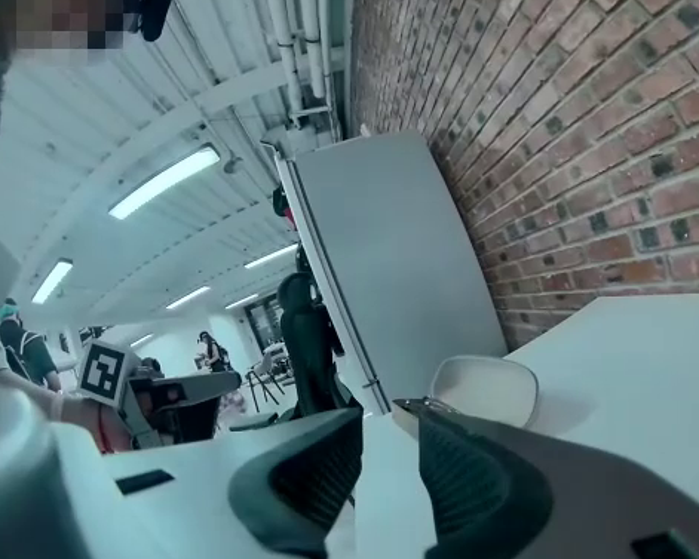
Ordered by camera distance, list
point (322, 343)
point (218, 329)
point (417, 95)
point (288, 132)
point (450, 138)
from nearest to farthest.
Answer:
point (450, 138) → point (417, 95) → point (322, 343) → point (288, 132) → point (218, 329)

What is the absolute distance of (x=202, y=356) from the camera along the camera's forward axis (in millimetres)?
3716

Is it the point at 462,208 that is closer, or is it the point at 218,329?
the point at 462,208

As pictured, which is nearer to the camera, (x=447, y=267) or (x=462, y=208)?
(x=447, y=267)

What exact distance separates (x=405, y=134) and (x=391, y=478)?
0.978m

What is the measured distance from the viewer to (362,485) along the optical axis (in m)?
0.192

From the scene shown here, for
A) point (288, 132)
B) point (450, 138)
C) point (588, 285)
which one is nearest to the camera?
point (588, 285)

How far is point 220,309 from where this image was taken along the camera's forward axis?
14.545ft

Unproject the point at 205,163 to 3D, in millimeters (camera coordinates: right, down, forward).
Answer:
(-1210, -962, 1673)

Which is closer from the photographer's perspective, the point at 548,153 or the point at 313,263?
the point at 548,153

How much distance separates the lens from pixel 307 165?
0.755 metres

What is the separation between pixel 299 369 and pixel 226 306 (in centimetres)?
398.7

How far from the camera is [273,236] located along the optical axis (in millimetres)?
3921

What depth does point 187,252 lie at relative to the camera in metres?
3.479

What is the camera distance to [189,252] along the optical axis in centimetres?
349.9

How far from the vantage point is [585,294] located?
360mm

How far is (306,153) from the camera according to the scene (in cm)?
76.4

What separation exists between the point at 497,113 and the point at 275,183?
9.708ft

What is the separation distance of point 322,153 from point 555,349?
864 millimetres

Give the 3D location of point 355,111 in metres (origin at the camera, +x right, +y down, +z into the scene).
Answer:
(0.003, -1.348, 1.615)

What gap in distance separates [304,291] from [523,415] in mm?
959

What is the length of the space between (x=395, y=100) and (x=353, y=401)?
1.513 meters

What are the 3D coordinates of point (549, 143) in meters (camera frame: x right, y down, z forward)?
(0.428, -0.325, 0.344)
